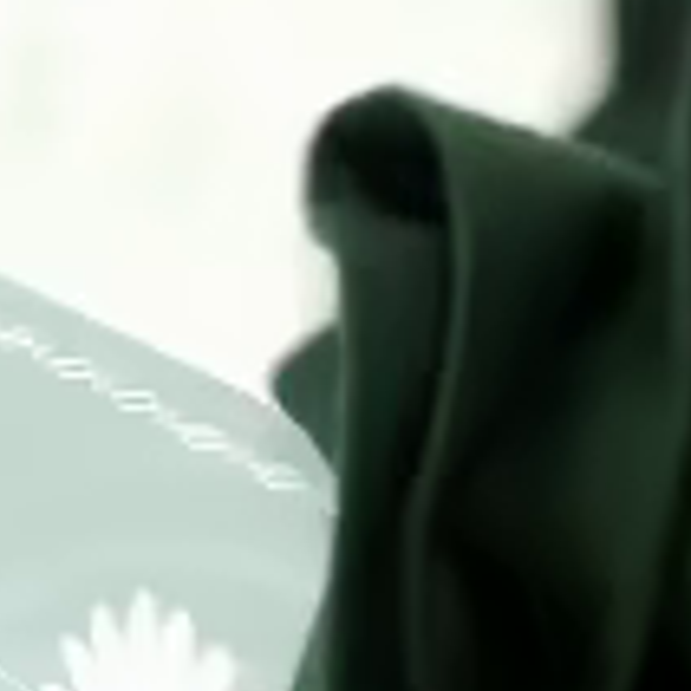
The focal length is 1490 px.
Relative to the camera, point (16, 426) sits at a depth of 52 cm.
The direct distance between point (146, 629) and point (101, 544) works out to 4 cm.
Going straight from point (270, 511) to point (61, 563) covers 10 cm.
